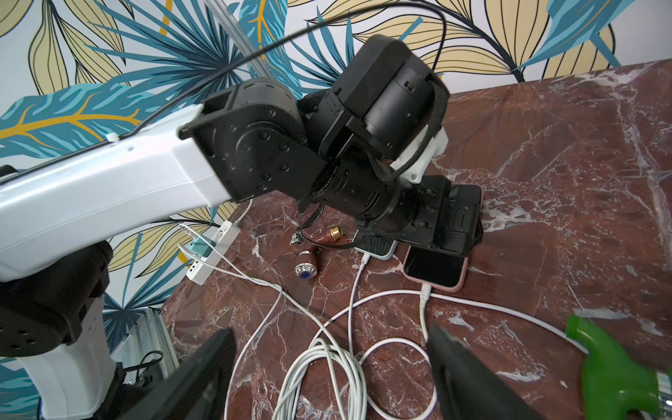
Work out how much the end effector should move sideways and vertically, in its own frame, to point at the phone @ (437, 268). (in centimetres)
13.4 centimetres right and 11.1 centimetres down.
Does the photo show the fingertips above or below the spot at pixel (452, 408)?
Above.
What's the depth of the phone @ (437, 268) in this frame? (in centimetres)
29.8 centimetres.
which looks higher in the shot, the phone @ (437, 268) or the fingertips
The phone @ (437, 268).
